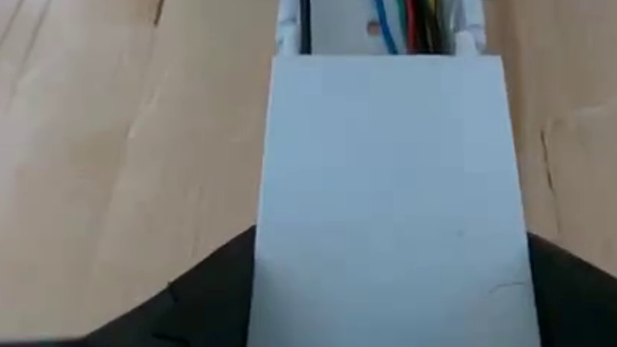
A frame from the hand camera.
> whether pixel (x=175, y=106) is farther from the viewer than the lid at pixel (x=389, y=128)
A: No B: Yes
B
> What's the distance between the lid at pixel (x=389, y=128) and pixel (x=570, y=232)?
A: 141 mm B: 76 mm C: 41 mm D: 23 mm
B
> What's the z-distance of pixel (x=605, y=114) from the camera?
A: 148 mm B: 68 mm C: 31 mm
A
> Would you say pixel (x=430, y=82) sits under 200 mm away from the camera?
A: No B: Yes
B
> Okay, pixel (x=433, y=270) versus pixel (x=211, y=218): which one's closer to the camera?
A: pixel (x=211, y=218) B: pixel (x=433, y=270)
B
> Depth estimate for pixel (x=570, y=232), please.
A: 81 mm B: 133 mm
B
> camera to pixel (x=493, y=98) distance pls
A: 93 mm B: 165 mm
A
